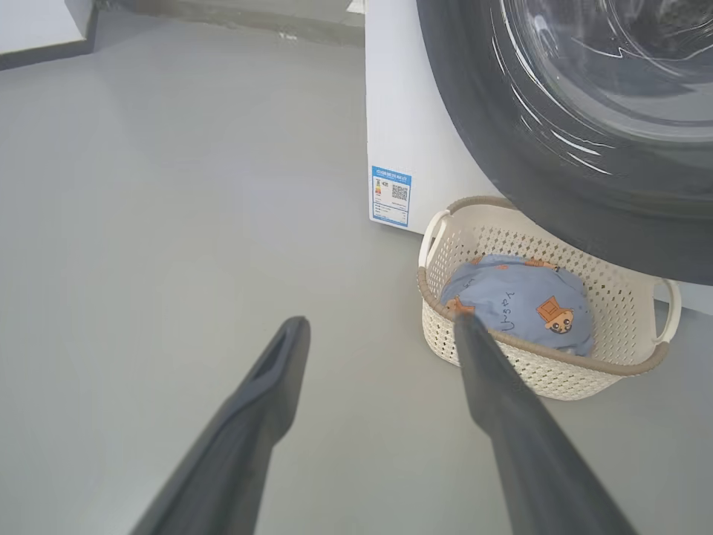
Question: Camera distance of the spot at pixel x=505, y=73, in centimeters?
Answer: 35.6 cm

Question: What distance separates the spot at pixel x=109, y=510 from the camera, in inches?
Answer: 15.9 in

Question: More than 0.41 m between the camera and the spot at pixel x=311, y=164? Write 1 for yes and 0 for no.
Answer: 1

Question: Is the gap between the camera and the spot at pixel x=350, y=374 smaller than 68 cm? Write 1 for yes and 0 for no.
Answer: 1

